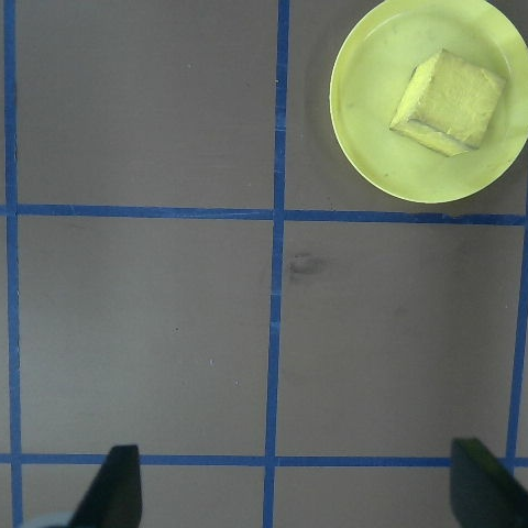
the block aperture needed - 74 mm
the yellow plate at (403,32) ↔ the block at (447,105) distance - 97 mm
